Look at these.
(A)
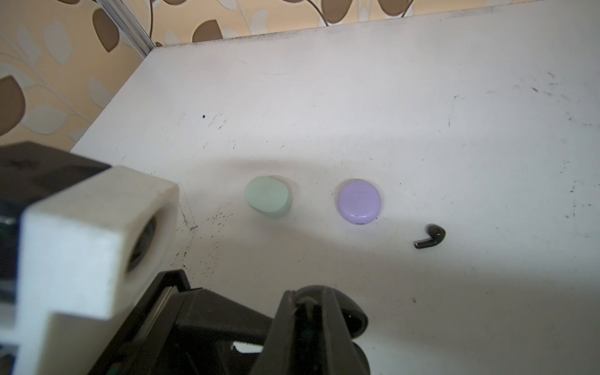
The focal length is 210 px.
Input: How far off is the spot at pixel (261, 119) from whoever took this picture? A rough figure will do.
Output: approximately 356 millimetres
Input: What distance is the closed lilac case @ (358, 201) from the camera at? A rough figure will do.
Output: approximately 234 millimetres
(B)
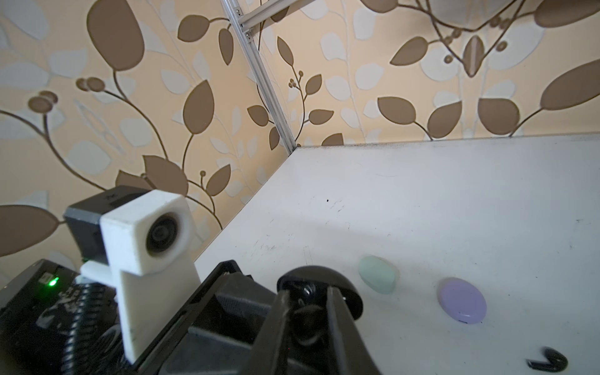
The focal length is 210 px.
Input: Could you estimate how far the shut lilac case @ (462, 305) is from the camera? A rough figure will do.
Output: approximately 265 millimetres
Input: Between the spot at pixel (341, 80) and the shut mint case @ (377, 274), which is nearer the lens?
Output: the shut mint case @ (377, 274)
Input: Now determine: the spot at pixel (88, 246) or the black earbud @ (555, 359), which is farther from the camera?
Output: the black earbud @ (555, 359)
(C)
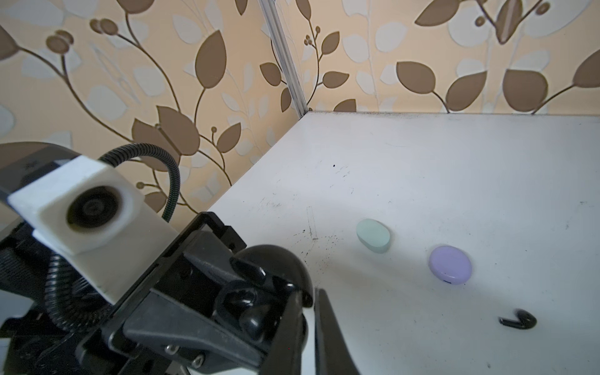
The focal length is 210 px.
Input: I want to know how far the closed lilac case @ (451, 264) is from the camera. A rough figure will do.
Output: approximately 287 millimetres
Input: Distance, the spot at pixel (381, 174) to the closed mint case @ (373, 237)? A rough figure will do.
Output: approximately 170 millimetres
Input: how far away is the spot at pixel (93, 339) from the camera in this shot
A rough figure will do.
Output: approximately 119 millimetres
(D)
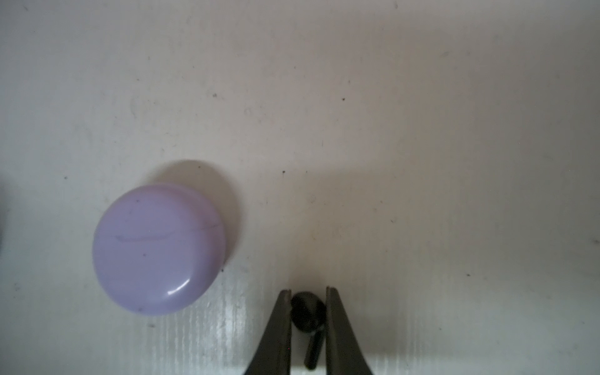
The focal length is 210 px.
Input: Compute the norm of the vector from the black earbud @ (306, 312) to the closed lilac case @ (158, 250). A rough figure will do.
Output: approximately 66 millimetres
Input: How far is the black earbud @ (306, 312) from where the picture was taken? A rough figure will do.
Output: approximately 95 millimetres
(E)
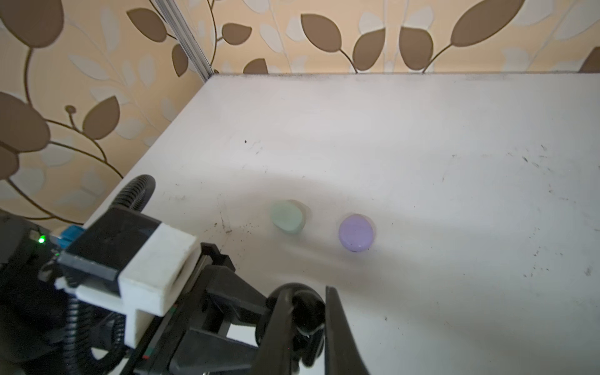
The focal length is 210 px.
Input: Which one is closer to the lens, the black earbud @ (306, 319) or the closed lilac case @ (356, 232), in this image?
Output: the black earbud
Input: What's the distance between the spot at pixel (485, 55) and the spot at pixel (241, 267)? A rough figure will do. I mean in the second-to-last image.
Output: approximately 153 millimetres
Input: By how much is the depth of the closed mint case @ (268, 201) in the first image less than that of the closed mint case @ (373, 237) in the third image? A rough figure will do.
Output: 96 millimetres
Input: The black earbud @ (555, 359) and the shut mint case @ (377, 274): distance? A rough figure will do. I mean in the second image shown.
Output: approximately 186 millimetres
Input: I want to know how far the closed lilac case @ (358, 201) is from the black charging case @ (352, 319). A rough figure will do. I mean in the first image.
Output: approximately 139 millimetres
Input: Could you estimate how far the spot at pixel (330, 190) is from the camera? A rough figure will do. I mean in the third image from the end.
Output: approximately 486 millimetres
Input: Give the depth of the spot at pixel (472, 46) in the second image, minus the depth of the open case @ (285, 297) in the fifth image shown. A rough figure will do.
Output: 358 millimetres
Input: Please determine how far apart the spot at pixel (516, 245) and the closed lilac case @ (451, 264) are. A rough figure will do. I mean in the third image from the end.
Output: approximately 99 millimetres
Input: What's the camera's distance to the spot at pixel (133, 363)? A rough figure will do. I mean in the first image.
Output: approximately 87 millimetres
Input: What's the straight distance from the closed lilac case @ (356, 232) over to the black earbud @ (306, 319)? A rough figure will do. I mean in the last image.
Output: approximately 227 millimetres
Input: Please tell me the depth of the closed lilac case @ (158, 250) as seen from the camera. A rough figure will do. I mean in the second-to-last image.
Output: approximately 80 millimetres
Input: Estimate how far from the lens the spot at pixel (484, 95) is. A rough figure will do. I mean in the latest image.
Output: approximately 414 millimetres
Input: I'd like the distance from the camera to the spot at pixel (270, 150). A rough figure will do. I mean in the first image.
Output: approximately 319 millimetres
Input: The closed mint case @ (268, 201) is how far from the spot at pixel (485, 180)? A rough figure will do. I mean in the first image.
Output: approximately 249 millimetres
